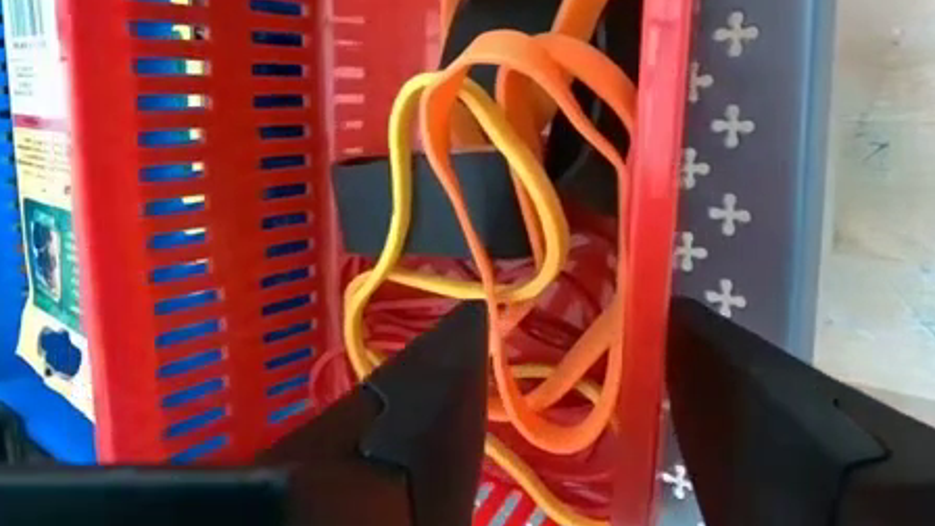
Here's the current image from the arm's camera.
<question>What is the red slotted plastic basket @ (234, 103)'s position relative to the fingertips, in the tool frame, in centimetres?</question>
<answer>left 7.9 centimeters, up 2.1 centimeters, forward 7.1 centimeters</answer>
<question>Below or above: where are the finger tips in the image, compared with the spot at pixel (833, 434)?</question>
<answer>above</answer>
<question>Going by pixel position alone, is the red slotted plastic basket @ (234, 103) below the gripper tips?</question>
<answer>no</answer>
